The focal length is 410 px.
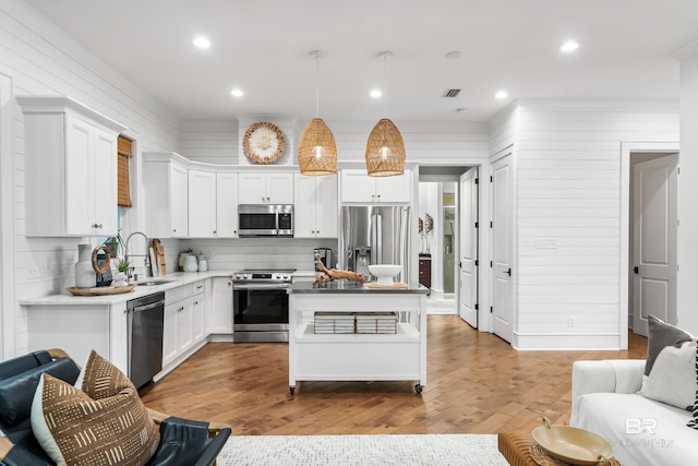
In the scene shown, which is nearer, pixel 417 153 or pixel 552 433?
pixel 552 433

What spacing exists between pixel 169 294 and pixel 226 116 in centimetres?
282

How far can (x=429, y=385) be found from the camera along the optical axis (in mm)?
3855

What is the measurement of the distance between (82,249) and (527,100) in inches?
200

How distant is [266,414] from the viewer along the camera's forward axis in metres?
3.23

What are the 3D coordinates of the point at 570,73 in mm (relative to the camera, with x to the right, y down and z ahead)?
(2311, -1658, 4320)

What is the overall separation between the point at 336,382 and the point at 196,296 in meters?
2.14

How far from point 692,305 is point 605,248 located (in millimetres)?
1541

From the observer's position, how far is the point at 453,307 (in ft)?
26.5

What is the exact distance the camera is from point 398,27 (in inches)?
133

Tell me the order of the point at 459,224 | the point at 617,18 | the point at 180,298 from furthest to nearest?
the point at 459,224 → the point at 180,298 → the point at 617,18

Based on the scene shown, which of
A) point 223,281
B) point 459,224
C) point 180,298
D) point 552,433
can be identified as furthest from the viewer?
point 459,224

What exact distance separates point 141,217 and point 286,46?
8.64ft

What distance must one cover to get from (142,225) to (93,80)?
166 cm

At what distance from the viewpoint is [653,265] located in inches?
225

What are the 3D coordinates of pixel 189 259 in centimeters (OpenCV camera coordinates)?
(-220, 36, 572)

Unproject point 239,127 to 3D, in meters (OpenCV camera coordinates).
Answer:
(-1.55, -1.49, 5.86)

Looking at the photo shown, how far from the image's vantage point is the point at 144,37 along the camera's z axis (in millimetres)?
3537

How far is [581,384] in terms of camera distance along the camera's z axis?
2436 mm

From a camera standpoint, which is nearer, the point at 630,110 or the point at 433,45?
the point at 433,45

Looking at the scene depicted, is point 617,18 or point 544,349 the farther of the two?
point 544,349

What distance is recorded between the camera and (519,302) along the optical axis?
5102 millimetres

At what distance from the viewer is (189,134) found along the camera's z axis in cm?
613
